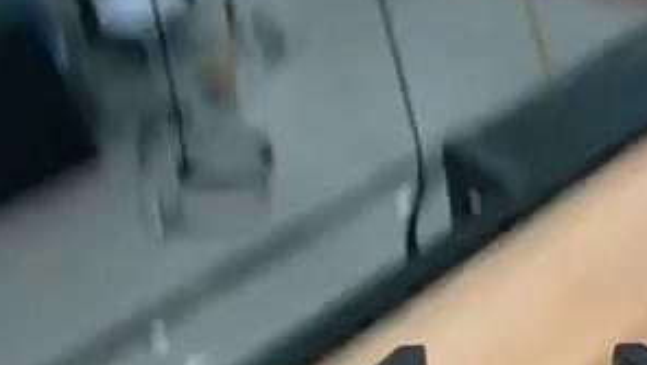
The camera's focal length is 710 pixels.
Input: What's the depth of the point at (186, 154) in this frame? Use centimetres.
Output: 260.5 cm
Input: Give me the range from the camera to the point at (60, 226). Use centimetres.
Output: 239.7 cm
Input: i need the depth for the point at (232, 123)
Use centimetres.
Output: 273.0 cm
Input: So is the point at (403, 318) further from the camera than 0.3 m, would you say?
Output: yes
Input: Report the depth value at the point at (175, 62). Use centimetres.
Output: 329.7 cm
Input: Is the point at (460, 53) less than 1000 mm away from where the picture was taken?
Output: no
